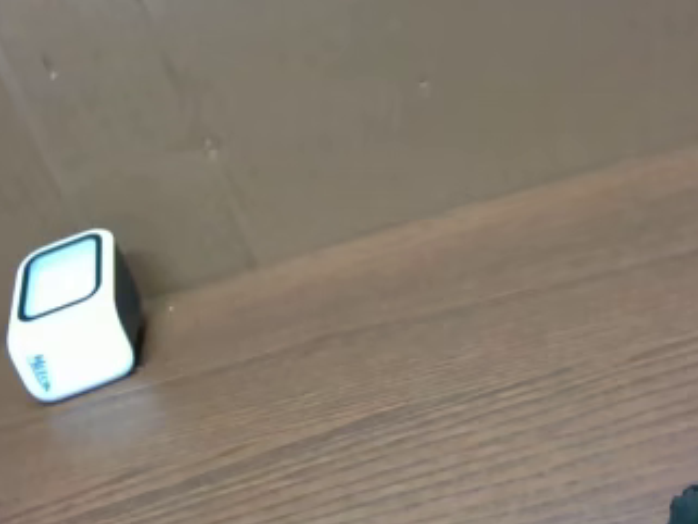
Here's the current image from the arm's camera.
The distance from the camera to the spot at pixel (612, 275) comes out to 18.3 in.
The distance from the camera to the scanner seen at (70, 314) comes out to 21.0 in.
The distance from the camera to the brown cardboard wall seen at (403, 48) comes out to 22.5 in.
